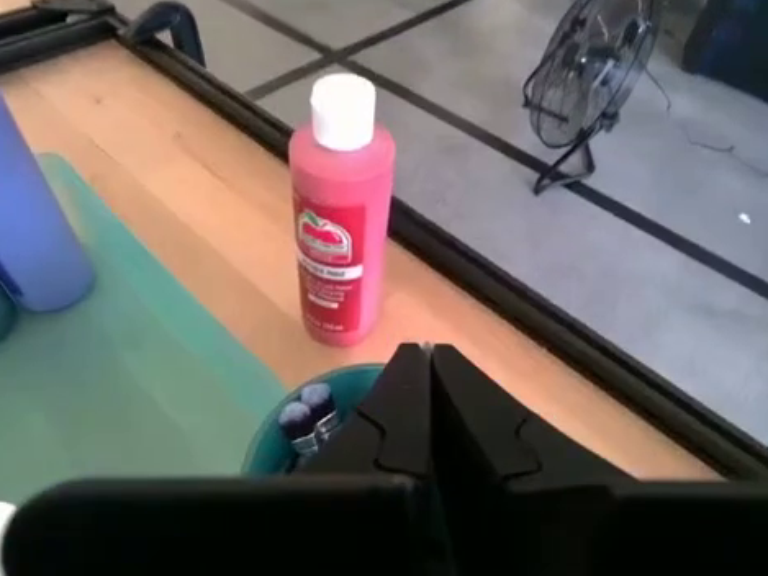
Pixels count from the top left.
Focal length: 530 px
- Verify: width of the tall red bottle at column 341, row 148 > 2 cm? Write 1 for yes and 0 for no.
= 1
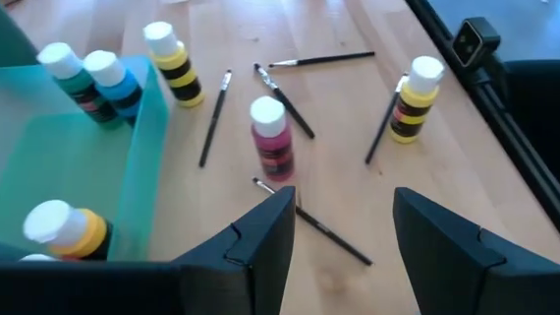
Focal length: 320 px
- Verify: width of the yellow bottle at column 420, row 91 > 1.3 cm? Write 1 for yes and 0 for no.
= 1
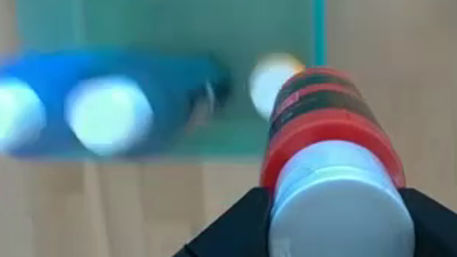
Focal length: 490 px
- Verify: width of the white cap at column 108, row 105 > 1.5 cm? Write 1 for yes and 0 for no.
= 1
